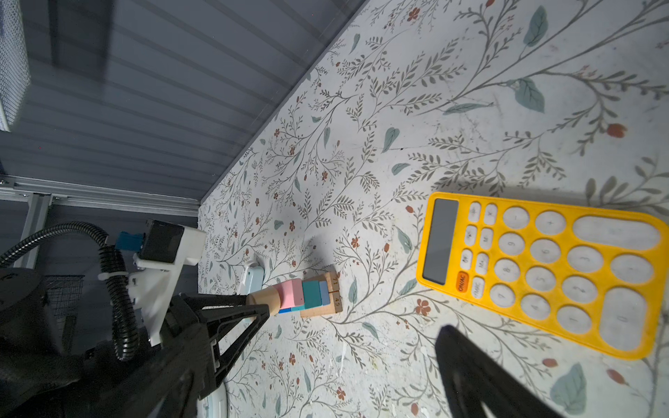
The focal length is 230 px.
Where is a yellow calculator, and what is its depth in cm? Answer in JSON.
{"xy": [565, 267], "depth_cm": 16.2}
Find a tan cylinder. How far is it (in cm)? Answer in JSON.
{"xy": [266, 296], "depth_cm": 27.7}
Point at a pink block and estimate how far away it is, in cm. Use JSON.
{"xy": [289, 289], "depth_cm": 28.2}
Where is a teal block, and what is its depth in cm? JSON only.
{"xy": [310, 286], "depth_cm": 29.7}
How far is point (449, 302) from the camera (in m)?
0.223
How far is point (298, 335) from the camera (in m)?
0.373
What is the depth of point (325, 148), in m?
0.375
